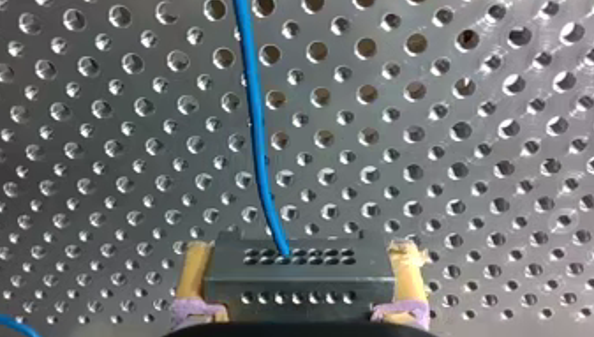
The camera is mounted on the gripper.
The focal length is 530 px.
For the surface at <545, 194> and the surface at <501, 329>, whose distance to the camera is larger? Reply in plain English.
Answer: Probably the surface at <501, 329>.
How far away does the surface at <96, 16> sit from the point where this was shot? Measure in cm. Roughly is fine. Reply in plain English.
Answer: Close to 22 cm.
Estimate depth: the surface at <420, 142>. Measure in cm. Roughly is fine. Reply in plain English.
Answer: Somewhere near 24 cm.
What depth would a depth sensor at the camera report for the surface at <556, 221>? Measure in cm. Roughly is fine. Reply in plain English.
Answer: 25 cm from the camera.
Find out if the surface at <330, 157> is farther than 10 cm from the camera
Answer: yes
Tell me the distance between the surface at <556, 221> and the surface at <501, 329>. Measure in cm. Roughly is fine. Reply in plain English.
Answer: Roughly 7 cm in a straight line.
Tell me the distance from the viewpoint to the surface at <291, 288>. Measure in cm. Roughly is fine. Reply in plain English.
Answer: Approximately 10 cm.
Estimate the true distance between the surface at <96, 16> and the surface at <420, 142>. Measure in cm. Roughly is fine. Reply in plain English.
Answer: Roughly 15 cm.
